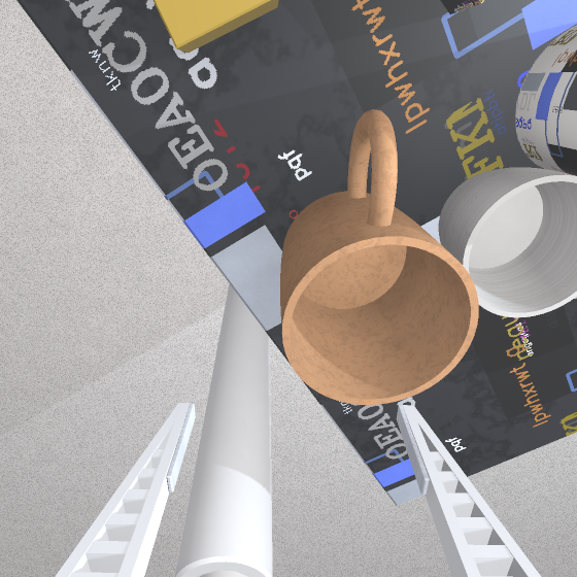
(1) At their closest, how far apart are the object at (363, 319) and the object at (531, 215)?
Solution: 0.7 cm.
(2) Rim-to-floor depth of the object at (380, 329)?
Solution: 8.1 cm.
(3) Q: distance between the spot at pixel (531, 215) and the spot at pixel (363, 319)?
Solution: 11.3 cm.
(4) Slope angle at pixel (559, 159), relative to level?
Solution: 90°.
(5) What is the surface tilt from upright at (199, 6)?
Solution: 90°.
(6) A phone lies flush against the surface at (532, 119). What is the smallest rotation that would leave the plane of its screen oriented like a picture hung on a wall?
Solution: 0°.
